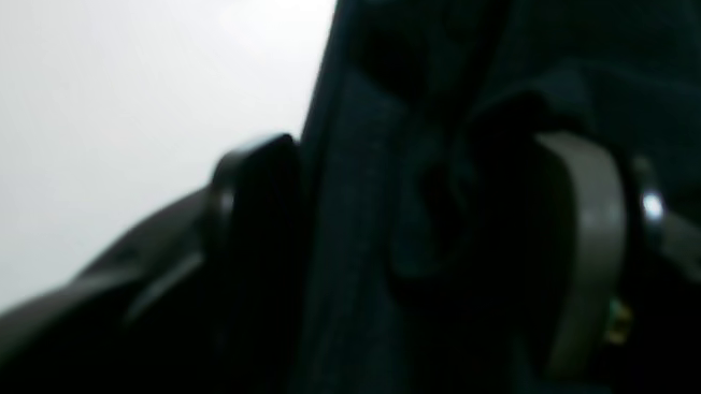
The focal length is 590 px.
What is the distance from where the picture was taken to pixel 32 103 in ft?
0.356

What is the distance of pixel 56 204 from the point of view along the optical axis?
109 millimetres

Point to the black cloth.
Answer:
[684, 85]

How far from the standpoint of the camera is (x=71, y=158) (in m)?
0.110

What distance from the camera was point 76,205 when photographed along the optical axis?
110 mm

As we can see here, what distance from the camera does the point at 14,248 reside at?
0.108m

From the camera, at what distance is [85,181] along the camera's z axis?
11.0 cm

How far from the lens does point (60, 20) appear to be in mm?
110
